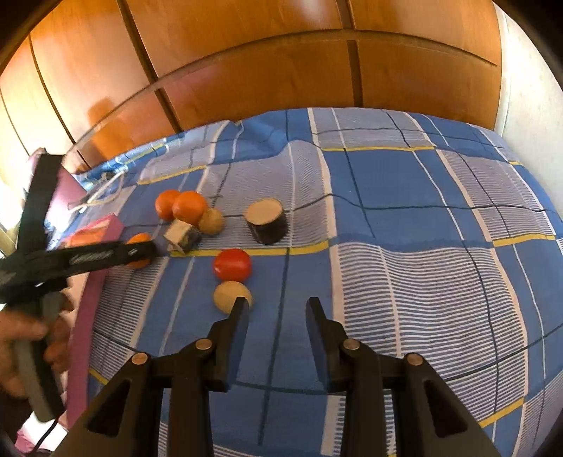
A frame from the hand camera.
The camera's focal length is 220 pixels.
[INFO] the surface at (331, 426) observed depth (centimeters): 9.2
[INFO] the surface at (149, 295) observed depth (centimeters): 18.6
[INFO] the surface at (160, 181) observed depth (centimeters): 32.2
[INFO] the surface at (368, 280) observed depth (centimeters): 13.8
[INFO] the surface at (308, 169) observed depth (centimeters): 22.1
